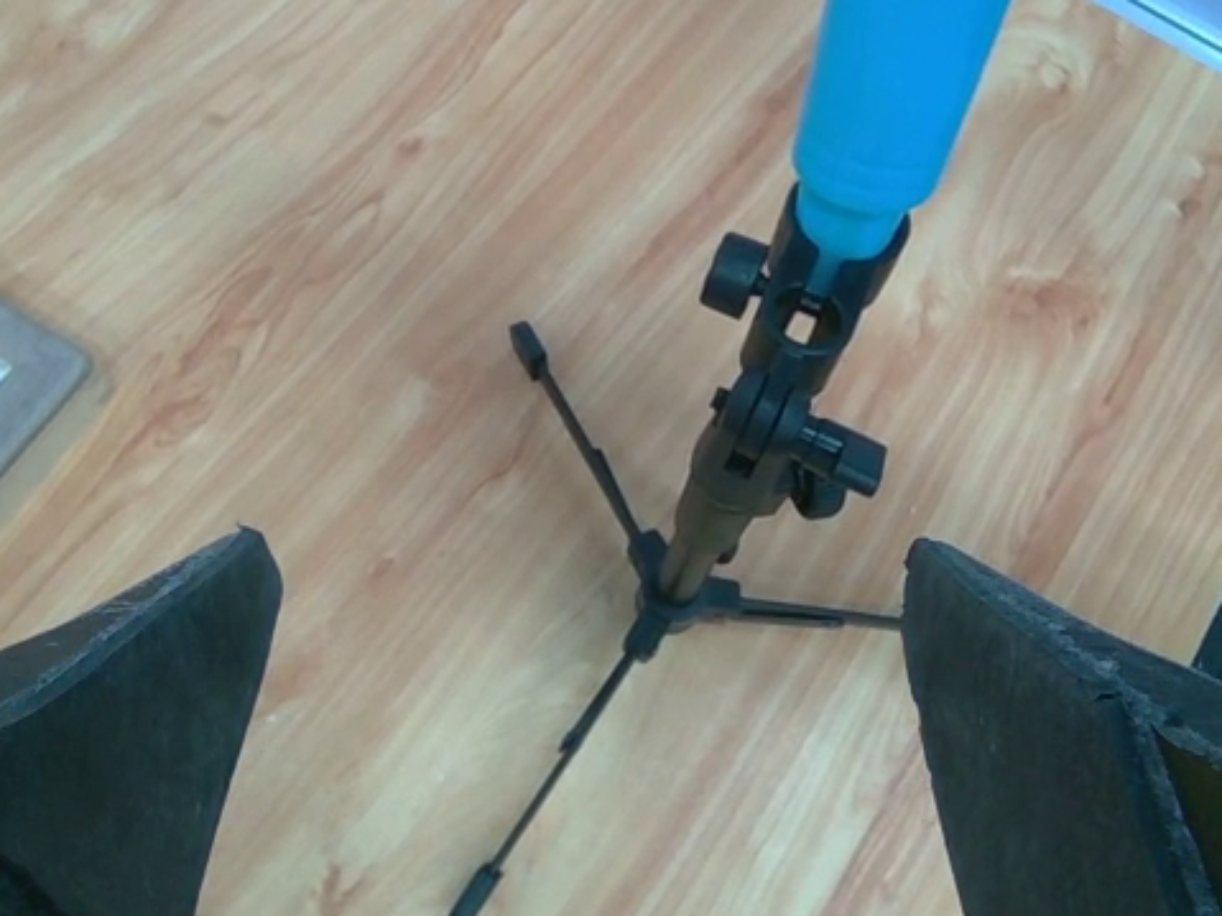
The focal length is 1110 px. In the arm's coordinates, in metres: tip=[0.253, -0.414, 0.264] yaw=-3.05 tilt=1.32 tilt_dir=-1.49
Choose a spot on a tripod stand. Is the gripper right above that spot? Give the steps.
Tripod stand: at (667, 616)
Going straight down, the gripper lands at: (566, 787)
Offset right in the picture ≈ 0.032 m
Offset up in the picture ≈ 0.049 m
Picture right, in the arm's axes = (cos(yaw), sin(yaw)) = (cos(-3.05), sin(-3.05)) = (-0.996, -0.091)
Picture up, in the arm's axes = (-sin(yaw), cos(yaw)) = (0.091, -0.996)
Move = offset right · picture right + offset up · picture up = 0.032 · (-0.996, -0.091) + 0.049 · (0.091, -0.996) = (-0.027, -0.052) m
New position = tip + move = (0.253, -0.414) + (-0.027, -0.052) = (0.226, -0.466) m
Distance to move = √((-0.027)² + (-0.052)²) = 0.059 m
Lined up (within 0.02 m)? 0.059 ≥ 0.02, so no
